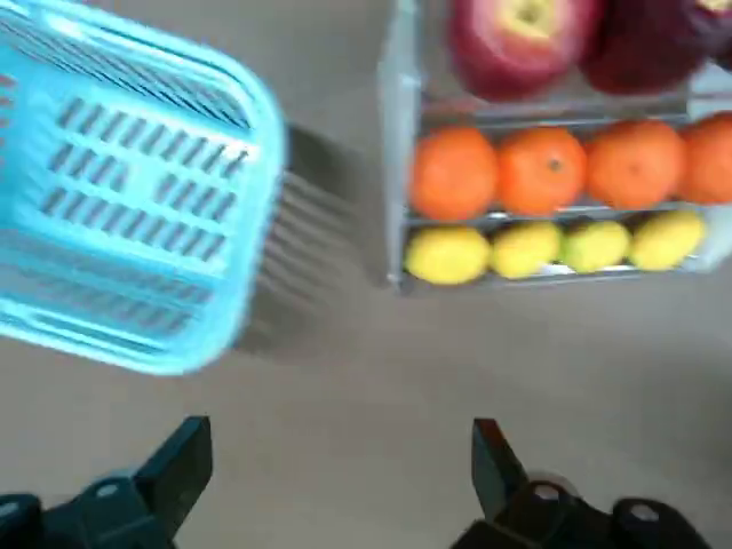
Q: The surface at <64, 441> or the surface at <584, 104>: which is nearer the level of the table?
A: The surface at <64, 441>
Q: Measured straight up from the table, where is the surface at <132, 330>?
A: Roughly 6.2 inches
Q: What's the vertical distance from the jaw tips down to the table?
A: Roughly 13.9 inches
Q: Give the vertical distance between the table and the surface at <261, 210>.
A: Roughly 7.1 inches
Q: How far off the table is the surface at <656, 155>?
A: Roughly 6.4 inches
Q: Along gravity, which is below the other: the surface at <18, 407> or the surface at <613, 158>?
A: The surface at <18, 407>
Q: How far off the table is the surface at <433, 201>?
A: Roughly 6.1 inches
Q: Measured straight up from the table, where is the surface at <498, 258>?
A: Roughly 1.5 inches
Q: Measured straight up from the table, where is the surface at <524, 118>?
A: Roughly 5.7 inches
